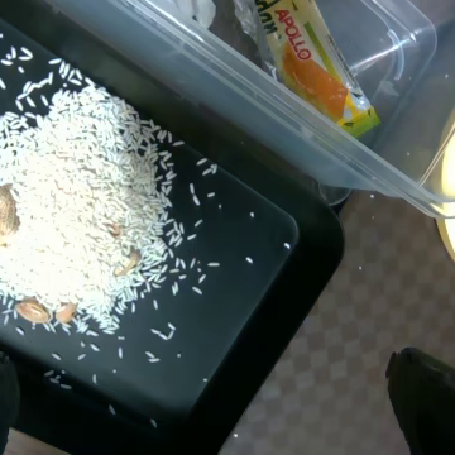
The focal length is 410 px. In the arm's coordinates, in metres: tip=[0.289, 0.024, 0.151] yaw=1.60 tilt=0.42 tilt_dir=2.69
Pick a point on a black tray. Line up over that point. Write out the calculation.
Black tray: pixel (238, 321)
Going straight down, the gripper lands at: (144, 261)
Gap right in the picture ≈ 0.061 m
Gap up in the picture ≈ -0.041 m
Picture right, in the arm's axes = (cos(yaw), sin(yaw)) = (cos(1.60), sin(1.60)) = (-0.029, 1.000)
Picture up, in the arm's axes = (-sin(yaw), cos(yaw)) = (-1.000, -0.029)
Move = gap right * picture right + gap up * picture up = 0.061 * (-0.029, 1.000) + (-0.041) * (-1.000, -0.029) = (0.039, 0.062) m
Goal = tip + move = (0.289, 0.024) + (0.039, 0.062) = (0.328, 0.086) m
Length of the move = sqrt(0.039^2 + 0.062^2) = 0.073 m
Lined up to begin with (within 0.02 m)? 0.073 >= 0.02, so no
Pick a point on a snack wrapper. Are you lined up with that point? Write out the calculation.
Snack wrapper: pixel (302, 49)
Going straight down, the gripper lands at: (144, 261)
Gap right in the picture ≈ 0.090 m
Gap up in the picture ≈ 0.126 m
Picture right, in the arm's axes = (cos(yaw), sin(yaw)) = (cos(1.60), sin(1.60)) = (-0.029, 1.000)
Picture up, in the arm's axes = (-sin(yaw), cos(yaw)) = (-1.000, -0.029)
Move = gap right * picture right + gap up * picture up = 0.090 * (-0.029, 1.000) + 0.126 * (-1.000, -0.029) = (-0.129, 0.086) m
Goal = tip + move = (0.289, 0.024) + (-0.129, 0.086) = (0.160, 0.110) m
Length of the move = sqrt((-0.129)^2 + 0.086^2) = 0.155 m
Lined up (within 0.02 m)? 0.155 >= 0.02, so no
